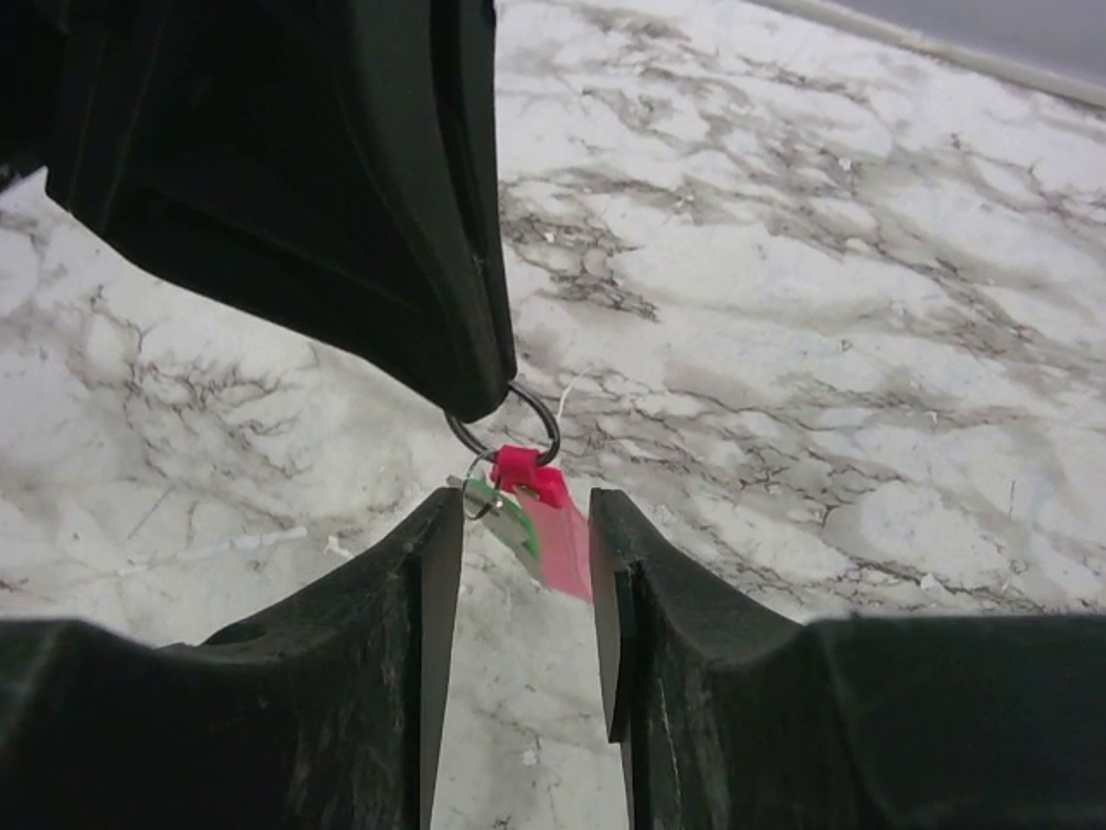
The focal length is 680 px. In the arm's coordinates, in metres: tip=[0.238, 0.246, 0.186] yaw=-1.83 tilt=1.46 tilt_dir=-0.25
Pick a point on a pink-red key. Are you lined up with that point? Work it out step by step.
Pink-red key: pixel (562, 552)
Spot straight below the gripper: (555, 676)
Gap right in the picture ≈ 0.007 m
Gap up in the picture ≈ 0.013 m
Picture right, in the arm's axes = (cos(yaw), sin(yaw)) = (cos(-1.83), sin(-1.83)) = (-0.256, -0.967)
Picture up, in the arm's axes = (-sin(yaw), cos(yaw)) = (0.967, -0.256)
Move = gap right × picture right + gap up × picture up = 0.007 × (-0.256, -0.967) + 0.013 × (0.967, -0.256) = (0.011, -0.010) m
Target = tip + move = (0.238, 0.246) + (0.011, -0.010) = (0.249, 0.236) m
Distance to move = √(0.011² + (-0.010)²) = 0.015 m
Lined up (within 0.02 m)? 0.015 < 0.02, so yes
